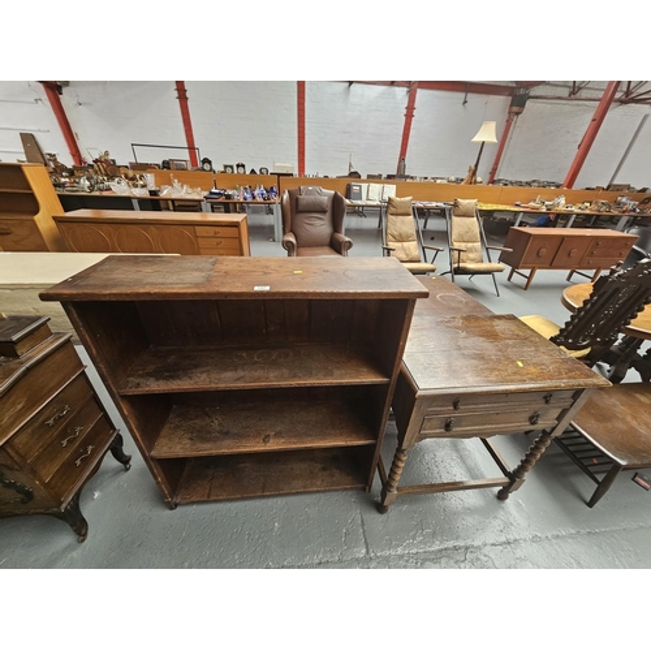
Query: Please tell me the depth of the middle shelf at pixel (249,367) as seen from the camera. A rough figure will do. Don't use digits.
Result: four feet
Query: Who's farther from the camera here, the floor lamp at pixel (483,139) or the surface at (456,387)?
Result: the floor lamp at pixel (483,139)
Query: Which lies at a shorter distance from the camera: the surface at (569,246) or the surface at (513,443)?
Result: the surface at (513,443)
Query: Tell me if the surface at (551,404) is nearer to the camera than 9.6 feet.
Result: yes
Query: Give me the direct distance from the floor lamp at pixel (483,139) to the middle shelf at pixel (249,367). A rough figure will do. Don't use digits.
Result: seventeen feet
